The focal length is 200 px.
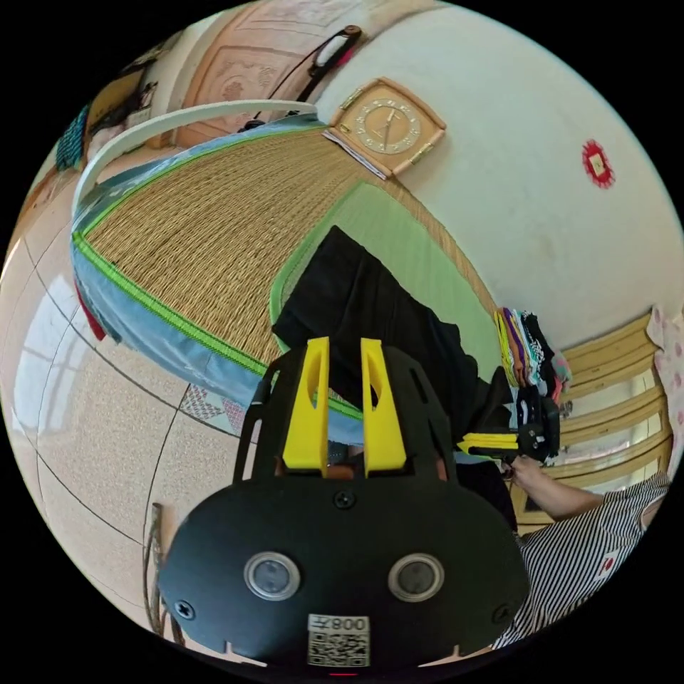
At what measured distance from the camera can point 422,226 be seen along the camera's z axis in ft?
2.77

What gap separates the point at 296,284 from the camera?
32.5 centimetres

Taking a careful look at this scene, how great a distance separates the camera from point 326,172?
1.739 feet

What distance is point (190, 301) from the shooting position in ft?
0.75

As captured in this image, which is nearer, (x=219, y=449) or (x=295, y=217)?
(x=295, y=217)

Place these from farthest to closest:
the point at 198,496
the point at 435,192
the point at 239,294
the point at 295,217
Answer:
1. the point at 435,192
2. the point at 198,496
3. the point at 295,217
4. the point at 239,294

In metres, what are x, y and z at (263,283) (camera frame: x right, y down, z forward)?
(-0.135, -0.106, 0.305)

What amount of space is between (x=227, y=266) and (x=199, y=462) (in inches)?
36.22

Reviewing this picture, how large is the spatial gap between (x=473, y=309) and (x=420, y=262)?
49.8 centimetres

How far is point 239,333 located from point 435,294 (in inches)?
26.96

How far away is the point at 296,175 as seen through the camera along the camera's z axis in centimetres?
44.1

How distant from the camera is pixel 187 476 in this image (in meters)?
0.63

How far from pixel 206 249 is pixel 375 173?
3.074 ft

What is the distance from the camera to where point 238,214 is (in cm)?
30.7

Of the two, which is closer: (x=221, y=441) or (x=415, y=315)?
(x=415, y=315)

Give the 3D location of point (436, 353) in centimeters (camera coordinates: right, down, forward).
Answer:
(25.9, 1.6, 53.5)

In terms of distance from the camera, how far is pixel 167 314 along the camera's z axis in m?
0.20

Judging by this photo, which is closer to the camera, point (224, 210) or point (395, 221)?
point (224, 210)

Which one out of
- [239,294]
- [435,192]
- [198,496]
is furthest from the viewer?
[435,192]

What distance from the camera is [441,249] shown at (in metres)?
0.90

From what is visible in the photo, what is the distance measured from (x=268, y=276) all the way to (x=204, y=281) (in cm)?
10.6

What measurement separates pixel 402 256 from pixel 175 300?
0.64 m

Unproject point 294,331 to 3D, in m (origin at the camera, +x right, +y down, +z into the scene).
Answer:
(-0.077, -0.025, 0.296)
